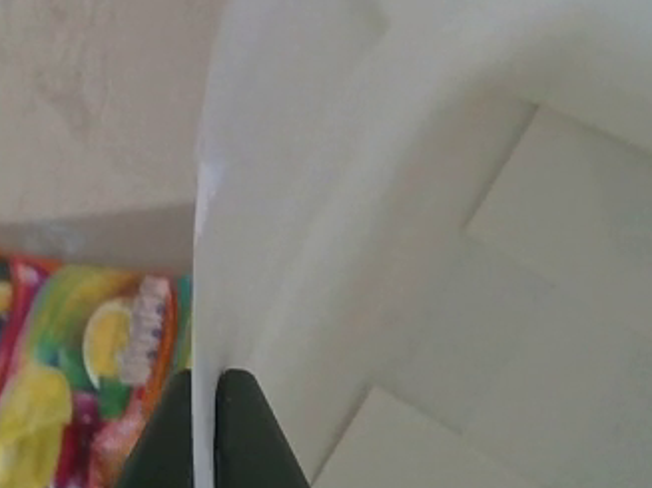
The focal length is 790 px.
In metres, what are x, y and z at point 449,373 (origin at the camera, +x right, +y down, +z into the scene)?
(0.045, 0.047, 0.311)

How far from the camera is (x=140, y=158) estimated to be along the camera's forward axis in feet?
1.049

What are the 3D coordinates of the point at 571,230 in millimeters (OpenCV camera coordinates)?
(88, -6, 305)

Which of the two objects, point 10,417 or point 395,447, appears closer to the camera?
point 10,417

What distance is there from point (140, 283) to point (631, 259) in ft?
0.585

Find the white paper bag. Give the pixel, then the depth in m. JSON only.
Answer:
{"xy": [569, 174], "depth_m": 0.305}

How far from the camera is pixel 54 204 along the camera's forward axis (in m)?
0.323

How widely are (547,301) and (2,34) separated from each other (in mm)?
249

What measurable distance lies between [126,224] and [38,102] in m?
0.067

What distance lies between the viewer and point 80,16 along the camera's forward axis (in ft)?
1.051

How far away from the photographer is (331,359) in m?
0.314

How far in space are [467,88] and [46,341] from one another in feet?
0.602

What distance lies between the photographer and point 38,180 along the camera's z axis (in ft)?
1.062

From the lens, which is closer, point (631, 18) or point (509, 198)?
point (631, 18)

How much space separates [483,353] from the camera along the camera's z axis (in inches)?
12.19

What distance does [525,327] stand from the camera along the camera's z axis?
1.011 feet

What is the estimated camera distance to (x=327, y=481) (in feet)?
1.032

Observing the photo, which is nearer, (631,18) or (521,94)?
(631,18)
